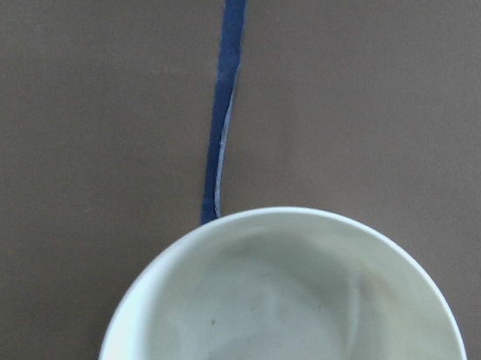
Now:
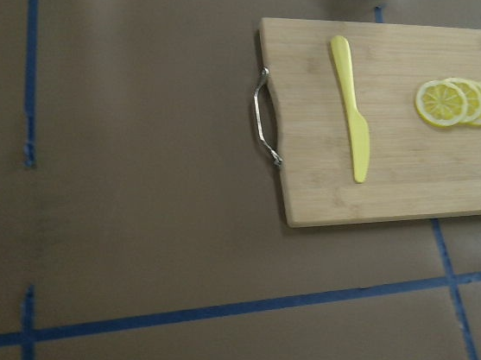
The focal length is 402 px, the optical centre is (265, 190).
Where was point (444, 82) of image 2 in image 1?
out of view
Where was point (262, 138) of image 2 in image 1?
out of view
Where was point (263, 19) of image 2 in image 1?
out of view
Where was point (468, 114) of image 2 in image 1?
out of view
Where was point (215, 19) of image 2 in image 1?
out of view
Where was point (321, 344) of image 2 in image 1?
out of view
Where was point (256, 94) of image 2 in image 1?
out of view
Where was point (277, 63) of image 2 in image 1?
out of view
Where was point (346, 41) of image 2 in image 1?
out of view
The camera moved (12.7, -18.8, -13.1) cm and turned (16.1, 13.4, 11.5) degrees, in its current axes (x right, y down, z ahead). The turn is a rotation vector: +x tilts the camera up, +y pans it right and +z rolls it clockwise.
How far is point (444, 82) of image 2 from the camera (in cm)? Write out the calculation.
In image 1: out of view, so can't triangulate
Estimated depth ≈ 47.0 cm
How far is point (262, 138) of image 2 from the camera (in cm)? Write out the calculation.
In image 1: out of view, so can't triangulate
Estimated depth ≈ 42.3 cm
